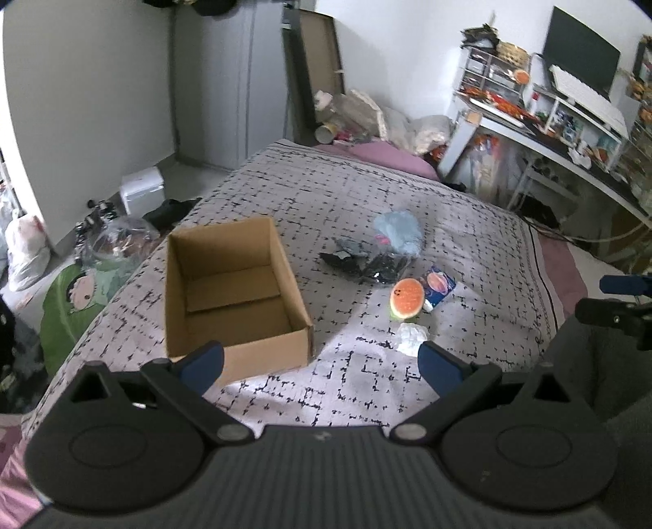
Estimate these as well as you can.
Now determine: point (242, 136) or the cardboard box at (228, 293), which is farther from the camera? Point (242, 136).
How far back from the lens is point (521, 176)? 922 mm.
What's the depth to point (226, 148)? 1467 mm.
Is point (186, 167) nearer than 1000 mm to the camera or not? No.
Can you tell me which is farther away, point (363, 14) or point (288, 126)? Point (288, 126).
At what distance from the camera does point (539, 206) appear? 1030 mm.
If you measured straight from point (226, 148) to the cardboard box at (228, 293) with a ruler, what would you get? 1296 mm.
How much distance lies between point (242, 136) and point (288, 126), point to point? 268 mm.
